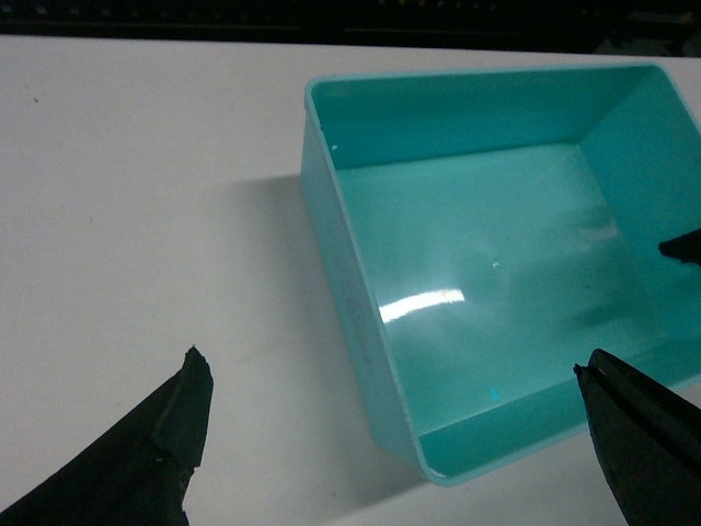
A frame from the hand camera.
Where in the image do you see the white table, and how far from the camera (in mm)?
(133, 219), 309 mm
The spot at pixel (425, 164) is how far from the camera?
396 mm
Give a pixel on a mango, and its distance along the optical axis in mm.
Not found
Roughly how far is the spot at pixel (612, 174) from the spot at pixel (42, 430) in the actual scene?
504 mm
